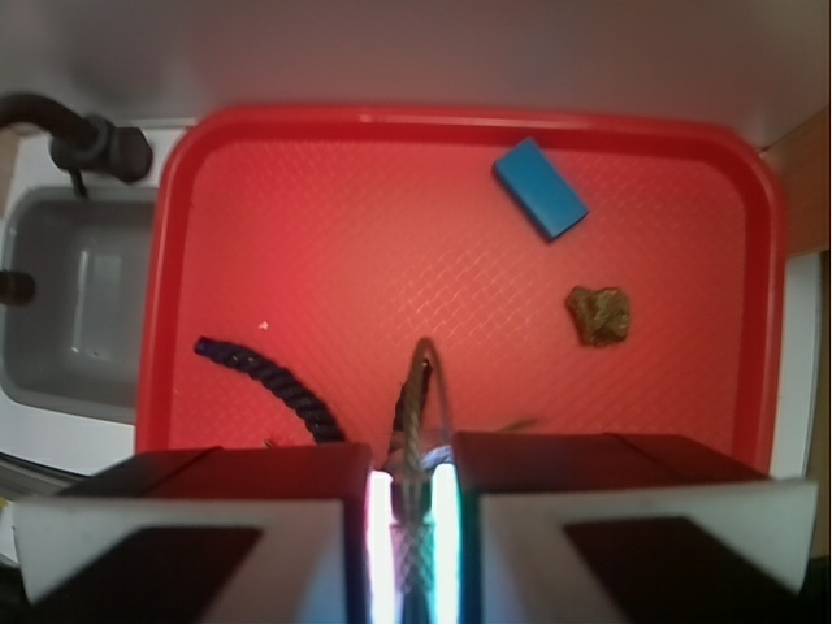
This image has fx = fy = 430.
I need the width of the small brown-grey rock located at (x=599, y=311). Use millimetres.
Probably around 31 mm.
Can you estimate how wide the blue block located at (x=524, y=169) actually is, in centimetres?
Roughly 3.0 cm.
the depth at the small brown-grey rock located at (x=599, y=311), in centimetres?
24.8 cm from the camera.
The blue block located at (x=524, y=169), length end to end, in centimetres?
About 6.0 cm, I think.
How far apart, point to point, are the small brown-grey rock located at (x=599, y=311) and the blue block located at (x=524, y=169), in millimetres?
They're about 99 mm apart.
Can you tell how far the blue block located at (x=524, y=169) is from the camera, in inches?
10.5 in.
